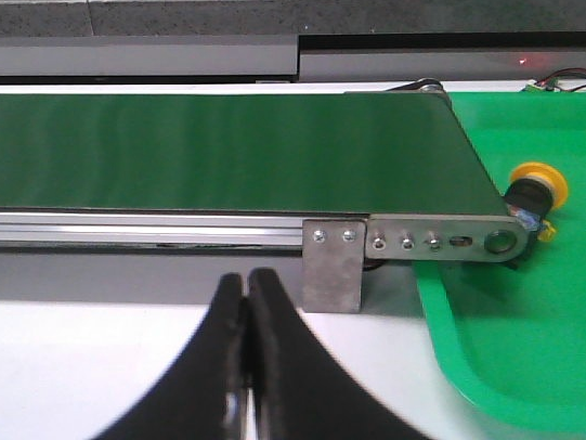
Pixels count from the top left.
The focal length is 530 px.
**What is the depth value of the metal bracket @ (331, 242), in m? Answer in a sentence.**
The metal bracket @ (331, 242) appears at a camera distance of 0.294m.

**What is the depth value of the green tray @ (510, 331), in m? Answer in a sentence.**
The green tray @ (510, 331) appears at a camera distance of 0.301m.

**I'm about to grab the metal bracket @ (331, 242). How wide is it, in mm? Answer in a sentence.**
To fit around the metal bracket @ (331, 242), the fingers should spread 33mm.

